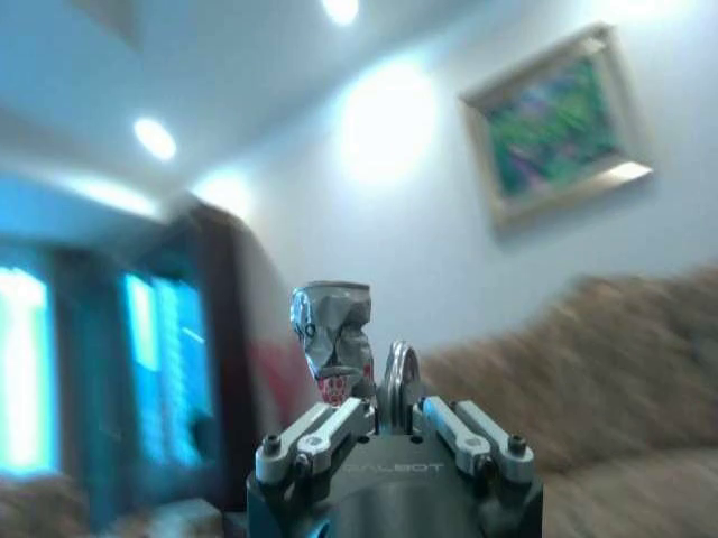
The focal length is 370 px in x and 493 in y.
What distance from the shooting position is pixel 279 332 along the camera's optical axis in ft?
8.736

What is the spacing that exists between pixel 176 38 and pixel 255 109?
0.635 metres

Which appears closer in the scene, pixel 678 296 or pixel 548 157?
pixel 678 296

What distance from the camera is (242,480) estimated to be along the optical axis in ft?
7.735

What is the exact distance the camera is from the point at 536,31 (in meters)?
2.070

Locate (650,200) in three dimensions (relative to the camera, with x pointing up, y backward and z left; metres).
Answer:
(0.281, -1.805, -1.438)

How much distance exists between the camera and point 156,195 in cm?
291.4

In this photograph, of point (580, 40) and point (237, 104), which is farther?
point (237, 104)

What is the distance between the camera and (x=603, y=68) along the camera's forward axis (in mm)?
1899

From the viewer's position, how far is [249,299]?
2.802 metres

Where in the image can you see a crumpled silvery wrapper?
(332, 333)

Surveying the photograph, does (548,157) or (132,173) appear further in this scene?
(132,173)

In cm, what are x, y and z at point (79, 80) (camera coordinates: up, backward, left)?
(80.6, -199.4, 156.3)

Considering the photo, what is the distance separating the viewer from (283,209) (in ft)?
8.961

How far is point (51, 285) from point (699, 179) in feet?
14.918

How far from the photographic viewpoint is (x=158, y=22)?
1.885m

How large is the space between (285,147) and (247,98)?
40.5 centimetres

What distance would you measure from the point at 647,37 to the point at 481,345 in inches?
57.29
